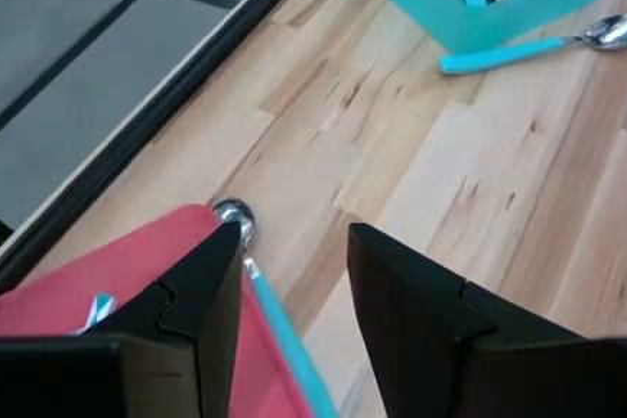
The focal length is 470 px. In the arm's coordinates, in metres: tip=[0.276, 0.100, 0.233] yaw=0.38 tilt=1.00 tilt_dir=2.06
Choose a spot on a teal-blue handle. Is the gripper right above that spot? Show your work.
Teal-blue handle: at (457, 64)
Going straight down, the gripper lands at: (329, 413)
Error right in the picture: about 0.146 m
Error up in the picture: about 0.282 m
Picture right, in the arm's axes = (cos(yaw), sin(yaw)) = (cos(0.38), sin(0.38)) = (0.929, 0.371)
Picture up, in the arm's axes = (-sin(yaw), cos(yaw)) = (-0.371, 0.929)
Move = error right * picture right + error up * picture up = 0.146 * (0.929, 0.371) + 0.282 * (-0.371, 0.929) = (0.031, 0.316) m
New position = tip + move = (0.276, 0.100) + (0.031, 0.316) = (0.307, 0.416) m
Distance to move = sqrt(0.031^2 + 0.316^2) = 0.318 m
Lined up (within 0.02 m)? 0.318 >= 0.02, so no
